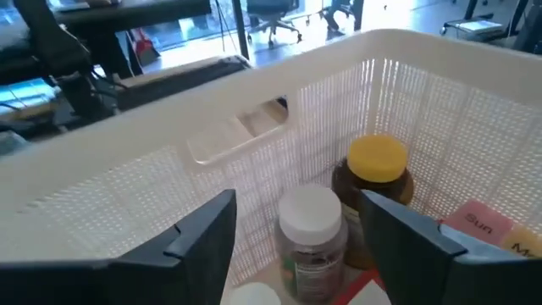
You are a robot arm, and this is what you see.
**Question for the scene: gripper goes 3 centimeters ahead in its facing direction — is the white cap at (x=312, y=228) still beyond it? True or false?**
True

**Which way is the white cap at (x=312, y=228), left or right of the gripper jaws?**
Looks like right.

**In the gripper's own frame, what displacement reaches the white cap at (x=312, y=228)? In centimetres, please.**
In the end effector's frame, the offset from the fingertips to the white cap at (x=312, y=228) is 1.7 centimeters right, 6.6 centimeters down and 7.3 centimeters forward.

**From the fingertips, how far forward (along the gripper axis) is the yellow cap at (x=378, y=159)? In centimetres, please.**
Close to 11.2 centimeters.

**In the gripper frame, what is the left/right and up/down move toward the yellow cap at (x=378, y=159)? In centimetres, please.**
The gripper should go 7.3 centimeters right and 2.8 centimeters down.

